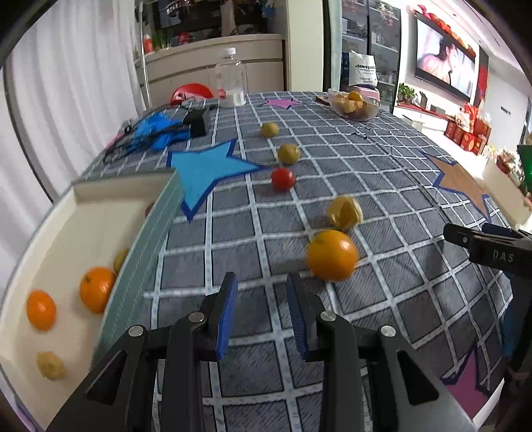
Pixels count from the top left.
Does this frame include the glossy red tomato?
Yes.

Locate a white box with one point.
x=126, y=186

